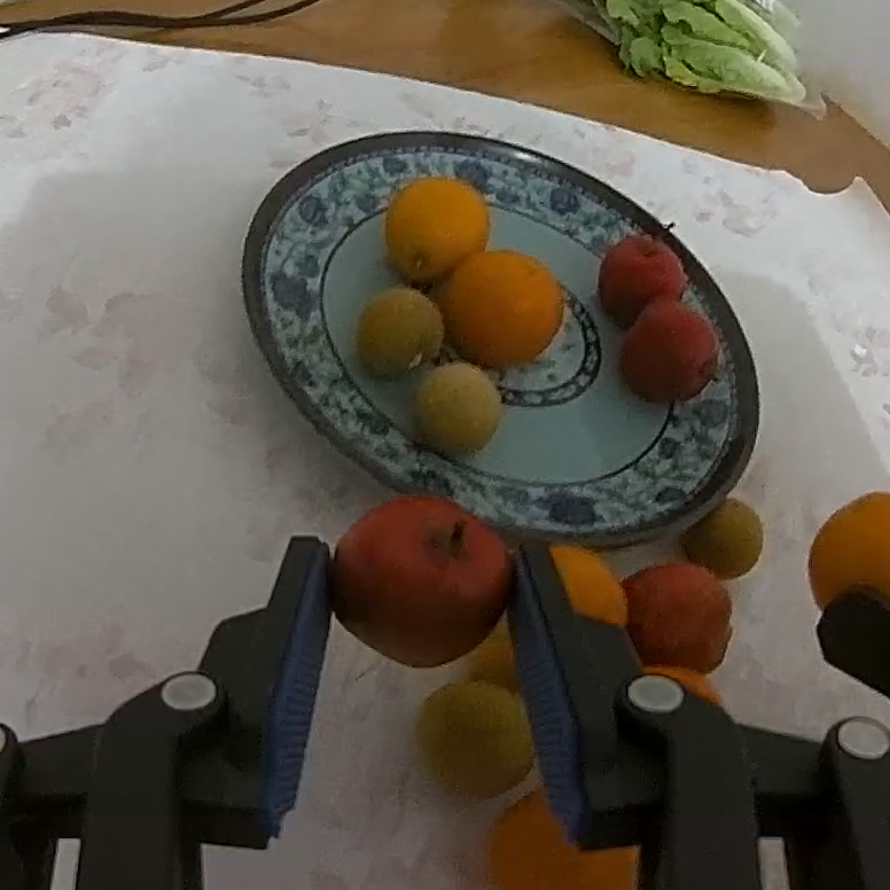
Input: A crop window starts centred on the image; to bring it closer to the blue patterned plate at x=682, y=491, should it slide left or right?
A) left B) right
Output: B
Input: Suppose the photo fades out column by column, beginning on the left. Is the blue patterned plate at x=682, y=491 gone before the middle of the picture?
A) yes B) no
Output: B
